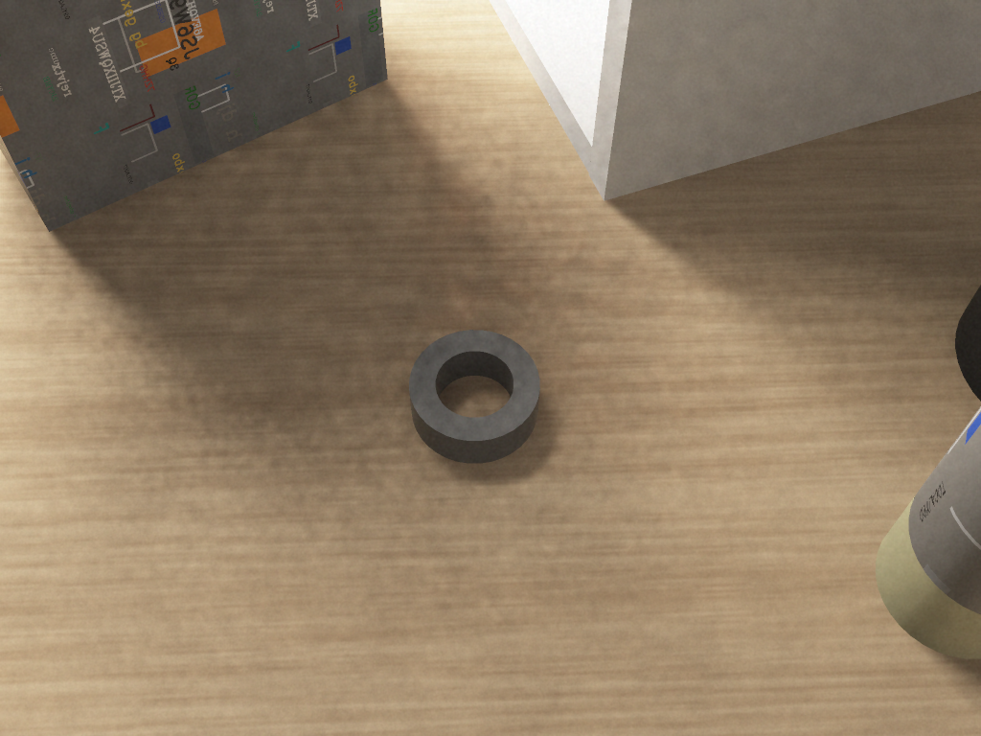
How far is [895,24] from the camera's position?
19.84 inches

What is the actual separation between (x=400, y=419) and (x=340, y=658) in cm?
10.4

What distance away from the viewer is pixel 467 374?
0.475 m

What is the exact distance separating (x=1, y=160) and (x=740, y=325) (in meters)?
0.363

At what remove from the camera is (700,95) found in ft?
1.620

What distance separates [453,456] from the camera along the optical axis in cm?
45.1

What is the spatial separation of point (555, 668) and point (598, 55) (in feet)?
1.018

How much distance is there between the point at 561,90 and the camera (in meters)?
0.546

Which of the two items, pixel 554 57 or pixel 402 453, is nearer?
pixel 402 453

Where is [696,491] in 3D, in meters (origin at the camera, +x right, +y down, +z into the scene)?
(0.083, 0.050, 0.447)

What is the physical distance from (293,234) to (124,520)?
0.156 metres

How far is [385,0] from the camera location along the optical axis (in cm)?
60.8

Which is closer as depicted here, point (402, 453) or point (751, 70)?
point (402, 453)

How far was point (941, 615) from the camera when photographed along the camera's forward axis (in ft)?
1.287

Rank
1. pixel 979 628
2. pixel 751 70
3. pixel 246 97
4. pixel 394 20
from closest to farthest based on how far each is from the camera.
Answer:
1. pixel 979 628
2. pixel 751 70
3. pixel 246 97
4. pixel 394 20

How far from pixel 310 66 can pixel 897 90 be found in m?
0.288

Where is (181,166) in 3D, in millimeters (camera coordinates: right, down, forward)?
(-149, -97, 535)

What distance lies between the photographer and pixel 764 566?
0.430 metres

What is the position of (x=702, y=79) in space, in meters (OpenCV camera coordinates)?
(0.093, -0.127, 0.485)

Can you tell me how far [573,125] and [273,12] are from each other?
0.150 meters

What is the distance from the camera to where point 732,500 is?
445 millimetres

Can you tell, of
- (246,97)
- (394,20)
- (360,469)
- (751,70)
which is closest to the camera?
(360,469)
